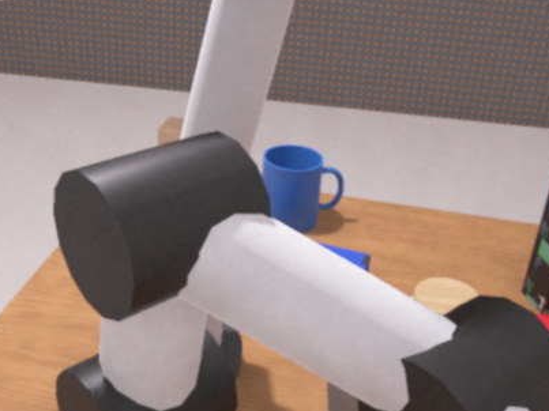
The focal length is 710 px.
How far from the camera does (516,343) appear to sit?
468mm

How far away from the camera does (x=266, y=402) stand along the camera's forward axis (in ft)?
2.54

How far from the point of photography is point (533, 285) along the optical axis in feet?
3.13

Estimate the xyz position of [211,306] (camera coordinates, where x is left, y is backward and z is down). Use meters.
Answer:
(0.040, -0.455, 0.065)

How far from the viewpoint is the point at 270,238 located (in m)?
0.45

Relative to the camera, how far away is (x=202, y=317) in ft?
1.66

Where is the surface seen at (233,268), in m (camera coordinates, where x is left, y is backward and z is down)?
(0.025, -0.440, 0.039)

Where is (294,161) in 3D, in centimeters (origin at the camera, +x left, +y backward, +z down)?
(-3.2, -111.1, -7.0)

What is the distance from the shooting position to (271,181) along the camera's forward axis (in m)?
1.04

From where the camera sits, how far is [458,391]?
42.7 centimetres

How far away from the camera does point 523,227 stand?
1.14 meters

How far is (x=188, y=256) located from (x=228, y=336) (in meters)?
0.39

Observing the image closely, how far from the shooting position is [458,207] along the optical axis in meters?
2.53
